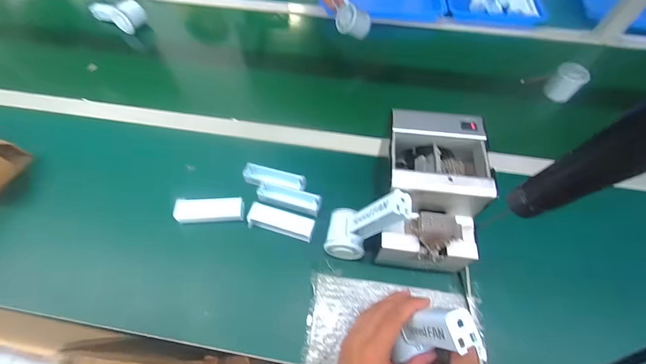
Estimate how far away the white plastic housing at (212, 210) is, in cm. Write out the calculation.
Endpoints: (172, 211), (244, 209)
Physical size ≈ 11.4 cm
Size in the image = √((244 - 172)² + (211 - 209)²) = 72 px
Focal length ≈ 290 px
Depth = focal length × physical size / size in the image = 290 × 11.4 / 72 = 45.9 cm
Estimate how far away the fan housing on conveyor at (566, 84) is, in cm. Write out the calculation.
Endpoints: (547, 98), (582, 65)
Physical size ≈ 9.9 cm
Size in the image = √((582 - 547)² + (98 - 65)²) = 48 px
Depth = focal length × physical size / size in the image = 290 × 9.9 / 48 = 59.8 cm
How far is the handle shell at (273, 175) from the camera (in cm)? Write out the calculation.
Endpoints: (242, 171), (305, 186)
Physical size ≈ 10.8 cm
Size in the image = √((305 - 242)² + (186 - 171)²) = 65 px
Depth = focal length × physical size / size in the image = 290 × 10.8 / 65 = 48.2 cm
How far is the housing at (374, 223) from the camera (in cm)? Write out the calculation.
Endpoints: (323, 246), (417, 214)
Physical size ≈ 13.4 cm
Size in the image = √((417 - 323)² + (246 - 214)²) = 99 px
Depth = focal length × physical size / size in the image = 290 × 13.4 / 99 = 39.3 cm
